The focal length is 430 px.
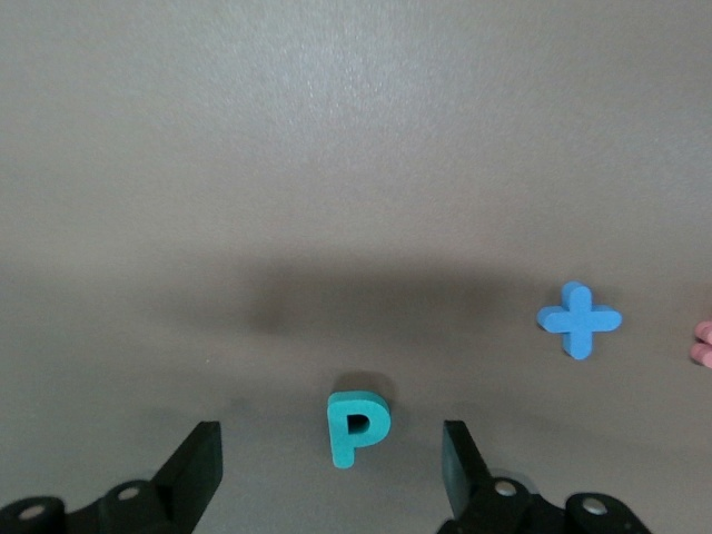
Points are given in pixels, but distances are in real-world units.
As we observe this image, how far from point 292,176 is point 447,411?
115 millimetres

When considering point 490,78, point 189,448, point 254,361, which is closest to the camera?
point 189,448

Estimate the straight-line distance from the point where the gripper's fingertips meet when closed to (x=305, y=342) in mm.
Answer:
37

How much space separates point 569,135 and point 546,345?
8.2 cm

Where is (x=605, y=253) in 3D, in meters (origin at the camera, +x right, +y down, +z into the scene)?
(0.096, -0.007, 0.168)

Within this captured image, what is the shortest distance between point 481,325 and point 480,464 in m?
0.063

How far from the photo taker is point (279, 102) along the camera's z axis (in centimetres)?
15.5

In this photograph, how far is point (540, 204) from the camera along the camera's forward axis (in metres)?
0.163

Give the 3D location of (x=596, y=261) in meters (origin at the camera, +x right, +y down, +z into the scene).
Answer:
(0.093, -0.004, 0.168)

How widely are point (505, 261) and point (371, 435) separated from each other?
88 millimetres

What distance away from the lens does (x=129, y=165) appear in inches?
6.27

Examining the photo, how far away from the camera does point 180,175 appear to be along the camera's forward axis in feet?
0.525

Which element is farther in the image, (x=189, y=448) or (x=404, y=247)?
(x=404, y=247)

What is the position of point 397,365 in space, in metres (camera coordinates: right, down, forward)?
(0.016, 0.038, 0.177)

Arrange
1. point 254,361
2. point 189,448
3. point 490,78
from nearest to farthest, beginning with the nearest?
point 189,448
point 490,78
point 254,361

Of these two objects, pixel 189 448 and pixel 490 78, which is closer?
pixel 189 448

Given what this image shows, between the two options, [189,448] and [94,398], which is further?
[94,398]

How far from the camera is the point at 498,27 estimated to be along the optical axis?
0.492 feet

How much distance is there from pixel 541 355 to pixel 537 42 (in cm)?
11.8

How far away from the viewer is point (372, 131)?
157mm

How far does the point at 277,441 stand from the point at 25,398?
106mm

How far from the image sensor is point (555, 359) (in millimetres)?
177

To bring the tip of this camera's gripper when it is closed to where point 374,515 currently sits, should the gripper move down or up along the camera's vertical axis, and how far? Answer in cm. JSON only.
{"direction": "down", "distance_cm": 4.7}

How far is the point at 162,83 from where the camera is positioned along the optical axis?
0.503 feet

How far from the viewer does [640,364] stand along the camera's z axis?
178 millimetres

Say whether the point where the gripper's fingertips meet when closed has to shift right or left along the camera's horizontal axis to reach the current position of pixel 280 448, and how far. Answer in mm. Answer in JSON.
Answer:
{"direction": "left", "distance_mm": 23}

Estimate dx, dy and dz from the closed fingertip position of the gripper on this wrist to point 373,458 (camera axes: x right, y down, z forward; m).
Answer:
(0.016, 0.019, 0.022)
